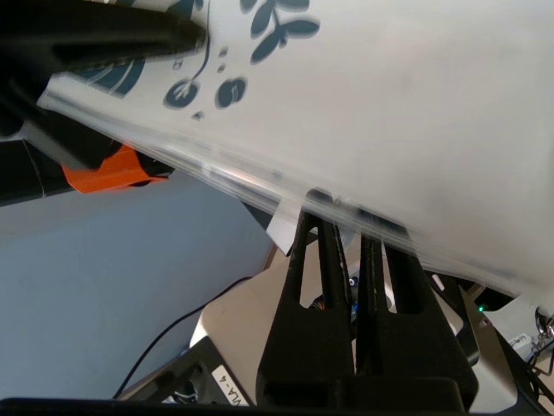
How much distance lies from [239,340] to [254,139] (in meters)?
0.22

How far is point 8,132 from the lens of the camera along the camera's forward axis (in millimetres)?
164

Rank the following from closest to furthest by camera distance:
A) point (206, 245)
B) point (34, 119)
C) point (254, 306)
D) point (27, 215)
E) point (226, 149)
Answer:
point (226, 149), point (34, 119), point (254, 306), point (27, 215), point (206, 245)

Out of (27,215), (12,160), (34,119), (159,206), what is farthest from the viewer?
(159,206)

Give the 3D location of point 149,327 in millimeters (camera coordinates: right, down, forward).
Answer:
(-397, 374, 1209)

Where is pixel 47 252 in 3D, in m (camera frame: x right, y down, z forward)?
(-0.522, 0.102, 0.903)

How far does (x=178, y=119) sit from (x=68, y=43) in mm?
51

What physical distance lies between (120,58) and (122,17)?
1.5 cm

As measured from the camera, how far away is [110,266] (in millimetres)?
1021

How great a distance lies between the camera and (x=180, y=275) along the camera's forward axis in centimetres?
119.0

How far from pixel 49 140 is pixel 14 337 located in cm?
98.2

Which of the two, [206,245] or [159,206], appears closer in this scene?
[159,206]

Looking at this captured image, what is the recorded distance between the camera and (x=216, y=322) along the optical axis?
1.023 feet

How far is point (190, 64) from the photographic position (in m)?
0.14

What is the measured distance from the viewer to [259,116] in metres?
0.13

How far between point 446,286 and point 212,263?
938mm

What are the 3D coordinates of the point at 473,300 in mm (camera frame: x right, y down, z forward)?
(250, 117, 450)

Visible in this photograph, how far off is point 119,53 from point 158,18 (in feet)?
0.07

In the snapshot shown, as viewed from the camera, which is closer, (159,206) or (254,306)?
(254,306)

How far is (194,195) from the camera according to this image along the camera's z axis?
1.08 metres

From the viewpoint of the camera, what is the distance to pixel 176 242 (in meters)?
1.12

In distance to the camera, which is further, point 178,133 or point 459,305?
point 459,305

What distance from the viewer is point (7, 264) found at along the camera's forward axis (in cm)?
85.7
